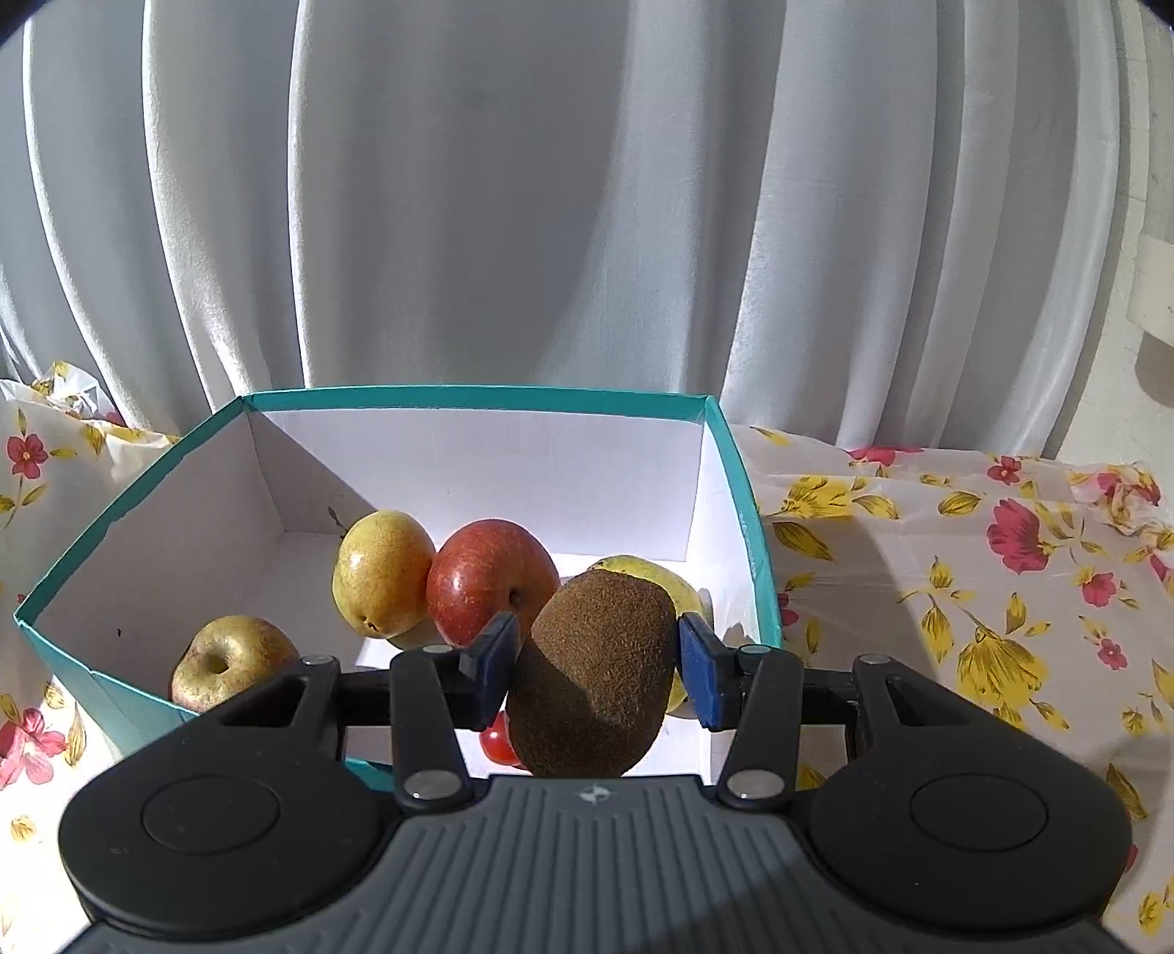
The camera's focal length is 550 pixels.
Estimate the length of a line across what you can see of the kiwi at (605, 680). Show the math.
Real span ≈ 3.7 cm
Opposite edges: (516, 660), (668, 694)
Span in pixels = √((668 − 516)² + (694 − 660)²) = 156 px
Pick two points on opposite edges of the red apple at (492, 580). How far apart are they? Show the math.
Real span ≈ 6.4 cm
Opposite edges: (426, 590), (556, 571)
Span in pixels = √((556 − 426)² + (590 − 571)²) = 131 px
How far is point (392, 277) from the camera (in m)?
0.36
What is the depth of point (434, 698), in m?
0.08
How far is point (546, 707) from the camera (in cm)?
11.5
